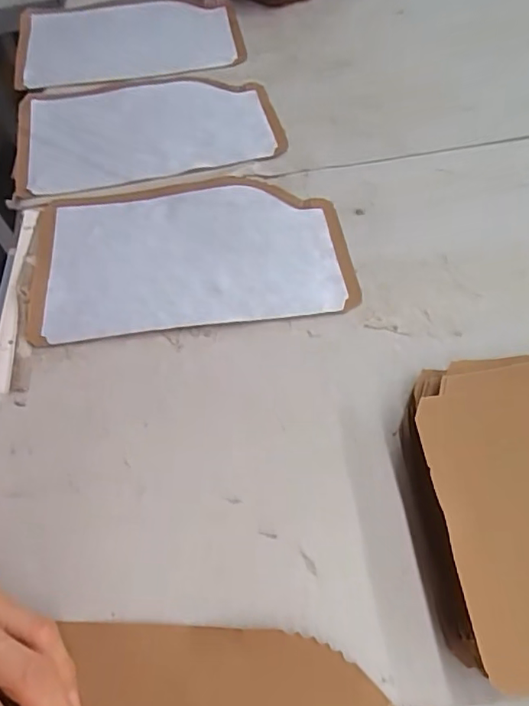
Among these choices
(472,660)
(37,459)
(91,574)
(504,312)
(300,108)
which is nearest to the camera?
(472,660)

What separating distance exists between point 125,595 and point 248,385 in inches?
5.29

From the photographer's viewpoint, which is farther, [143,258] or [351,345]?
[143,258]

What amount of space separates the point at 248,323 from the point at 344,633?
18.8 centimetres

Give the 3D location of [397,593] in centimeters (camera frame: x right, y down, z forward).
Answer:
(6.6, 11.9, 25.6)

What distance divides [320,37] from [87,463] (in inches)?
18.90

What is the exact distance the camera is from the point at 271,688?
0.230 metres

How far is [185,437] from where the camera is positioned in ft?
1.012

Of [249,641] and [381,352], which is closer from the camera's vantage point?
[249,641]

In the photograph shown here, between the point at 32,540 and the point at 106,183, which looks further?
the point at 106,183

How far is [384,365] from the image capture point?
1.068ft

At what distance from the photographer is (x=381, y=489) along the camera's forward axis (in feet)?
0.947

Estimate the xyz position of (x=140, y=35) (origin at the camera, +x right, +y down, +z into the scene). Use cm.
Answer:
(-13.4, -34.1, 59.6)

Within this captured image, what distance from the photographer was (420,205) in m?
0.397

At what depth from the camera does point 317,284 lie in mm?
360

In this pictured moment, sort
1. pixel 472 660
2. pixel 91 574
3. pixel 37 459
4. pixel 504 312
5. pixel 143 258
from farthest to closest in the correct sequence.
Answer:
1. pixel 143 258
2. pixel 504 312
3. pixel 37 459
4. pixel 91 574
5. pixel 472 660

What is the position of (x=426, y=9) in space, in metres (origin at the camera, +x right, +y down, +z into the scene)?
(0.163, -0.342, 0.548)

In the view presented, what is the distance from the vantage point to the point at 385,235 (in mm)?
387

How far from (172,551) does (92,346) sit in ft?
0.465

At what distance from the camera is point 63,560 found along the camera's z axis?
0.276 metres

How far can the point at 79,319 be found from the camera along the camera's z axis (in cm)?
35.3

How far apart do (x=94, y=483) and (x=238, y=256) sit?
0.590ft

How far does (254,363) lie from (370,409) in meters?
0.077
